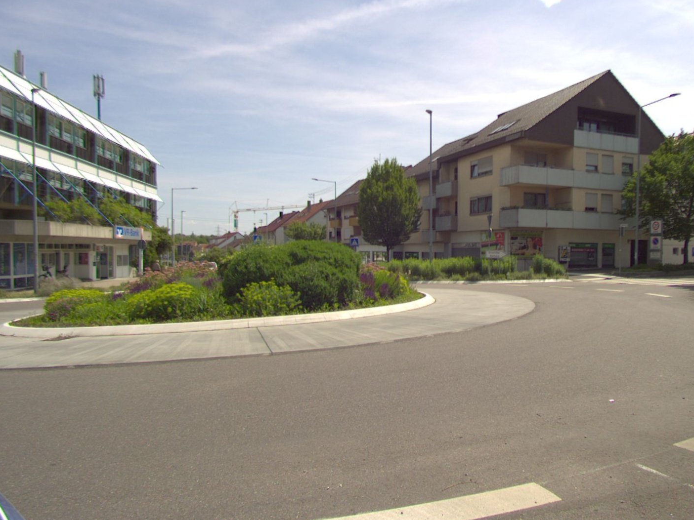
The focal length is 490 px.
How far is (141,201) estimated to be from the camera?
5524 centimetres

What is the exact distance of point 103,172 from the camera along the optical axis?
1771 inches

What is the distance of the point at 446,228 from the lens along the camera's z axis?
4002cm

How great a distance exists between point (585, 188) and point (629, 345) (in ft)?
97.7

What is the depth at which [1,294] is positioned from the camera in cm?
2528

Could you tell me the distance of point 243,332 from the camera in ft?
32.4

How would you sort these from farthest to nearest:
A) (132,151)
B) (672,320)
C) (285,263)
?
(132,151)
(285,263)
(672,320)

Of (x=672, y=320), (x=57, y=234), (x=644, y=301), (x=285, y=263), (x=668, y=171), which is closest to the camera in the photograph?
(x=672, y=320)

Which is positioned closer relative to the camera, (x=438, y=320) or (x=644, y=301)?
(x=438, y=320)

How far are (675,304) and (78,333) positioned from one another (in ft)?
49.6

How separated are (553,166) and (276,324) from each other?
30.0 meters

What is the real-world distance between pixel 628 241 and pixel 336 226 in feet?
130

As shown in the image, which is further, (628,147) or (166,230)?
(166,230)

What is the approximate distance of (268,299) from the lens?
11592 millimetres

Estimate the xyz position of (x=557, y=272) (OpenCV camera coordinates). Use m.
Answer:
(12.38, 0.70, 28.04)

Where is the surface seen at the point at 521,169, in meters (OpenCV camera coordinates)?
(11.49, -5.78, 31.47)

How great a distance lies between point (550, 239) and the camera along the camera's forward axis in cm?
3504

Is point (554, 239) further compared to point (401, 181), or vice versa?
point (401, 181)

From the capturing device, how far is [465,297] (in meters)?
16.9

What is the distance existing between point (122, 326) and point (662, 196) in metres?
39.5

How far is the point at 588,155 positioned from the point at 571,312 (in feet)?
85.7

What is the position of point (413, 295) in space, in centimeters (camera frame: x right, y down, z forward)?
(215, 109, 1545)

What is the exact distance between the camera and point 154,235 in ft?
158
